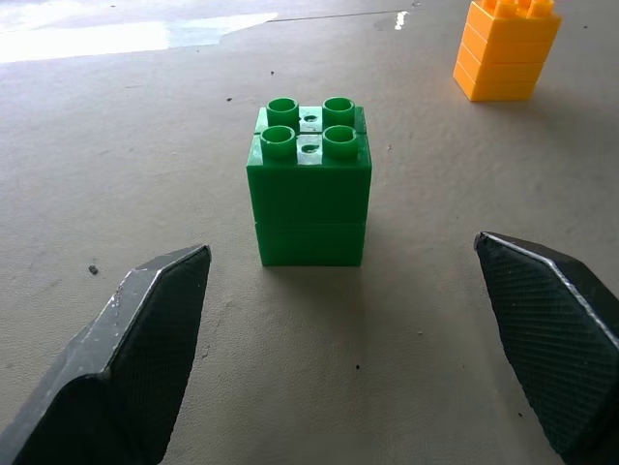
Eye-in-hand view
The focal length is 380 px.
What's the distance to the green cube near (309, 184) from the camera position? 102 mm
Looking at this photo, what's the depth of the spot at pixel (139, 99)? 214 mm
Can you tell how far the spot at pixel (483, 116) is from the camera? 191 mm
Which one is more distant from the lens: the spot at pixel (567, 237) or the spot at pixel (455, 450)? the spot at pixel (567, 237)
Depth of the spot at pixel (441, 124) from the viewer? 186 mm
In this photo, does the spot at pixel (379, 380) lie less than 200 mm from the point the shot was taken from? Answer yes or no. yes
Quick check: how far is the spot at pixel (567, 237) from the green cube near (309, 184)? 93 mm
